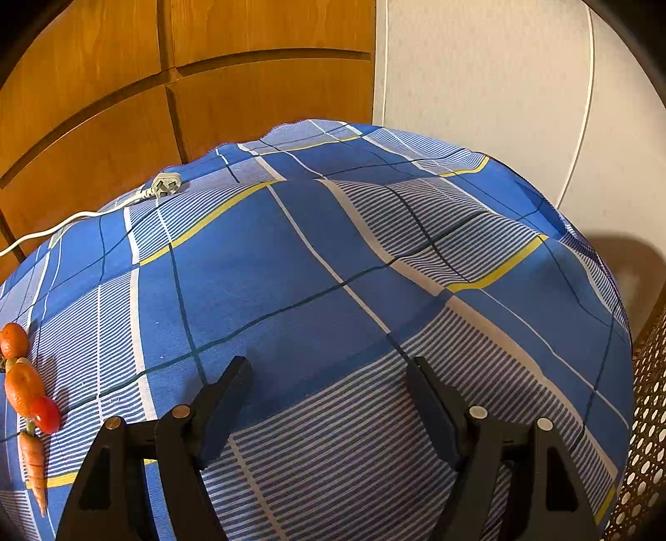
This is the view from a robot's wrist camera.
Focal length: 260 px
The segment joining the surface at (x=177, y=204) and the surface at (x=282, y=409) has a length of seven inches.
The segment joining the surface at (x=518, y=356) and the surface at (x=234, y=112) has a length of eighteen inches.
The segment joining the surface at (x=294, y=439) and the surface at (x=329, y=188) has a length of seven inches.
The depth of the surface at (x=234, y=112) is thirteen inches.
When the surface at (x=177, y=204) and the surface at (x=518, y=356) are compared by camera distance, the farther is the surface at (x=177, y=204).
The camera depth at the surface at (x=316, y=183) is seven inches.
The camera depth at the surface at (x=294, y=439) is four inches.
